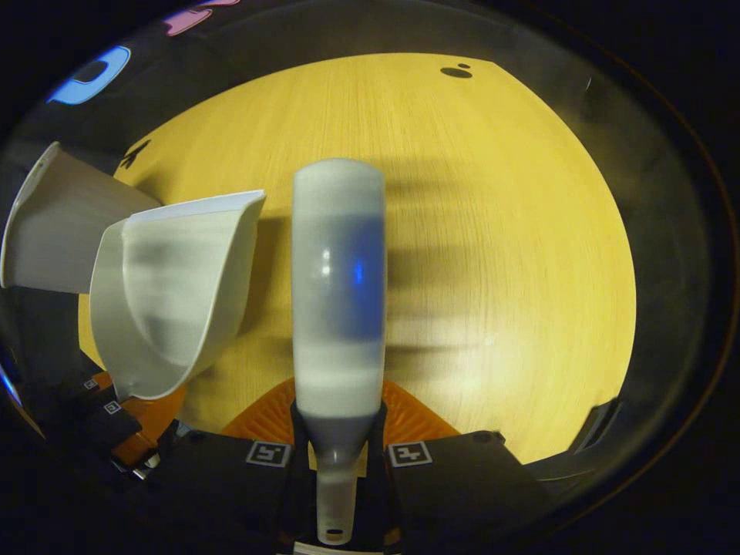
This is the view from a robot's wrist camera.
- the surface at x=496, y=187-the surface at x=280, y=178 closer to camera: surface at x=496, y=187
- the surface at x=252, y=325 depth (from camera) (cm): 22.2
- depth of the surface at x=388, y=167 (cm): 23.6
